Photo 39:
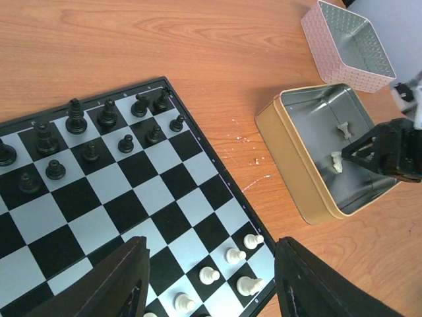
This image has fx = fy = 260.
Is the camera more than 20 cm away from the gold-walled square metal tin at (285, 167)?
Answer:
yes
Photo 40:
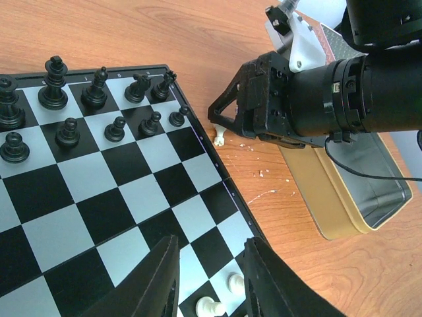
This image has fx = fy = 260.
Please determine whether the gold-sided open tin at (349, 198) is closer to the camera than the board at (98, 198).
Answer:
no
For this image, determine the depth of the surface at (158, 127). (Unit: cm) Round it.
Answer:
about 23 cm
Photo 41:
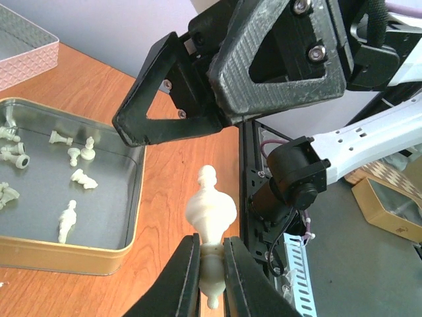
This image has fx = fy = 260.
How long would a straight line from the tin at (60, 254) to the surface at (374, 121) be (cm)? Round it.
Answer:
about 41 cm
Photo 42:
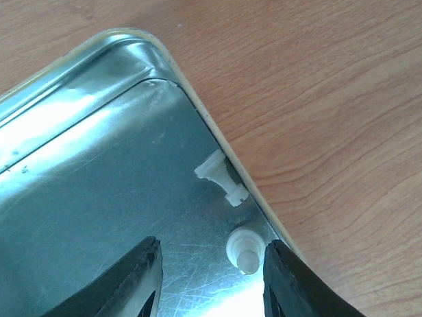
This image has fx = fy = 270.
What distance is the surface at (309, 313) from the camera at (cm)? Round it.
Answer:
about 6 cm
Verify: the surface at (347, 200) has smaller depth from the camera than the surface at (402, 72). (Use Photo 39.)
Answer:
yes
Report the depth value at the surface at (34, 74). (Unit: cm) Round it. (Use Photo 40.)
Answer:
about 20 cm
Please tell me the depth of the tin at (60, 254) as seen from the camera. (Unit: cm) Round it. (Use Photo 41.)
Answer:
about 24 cm
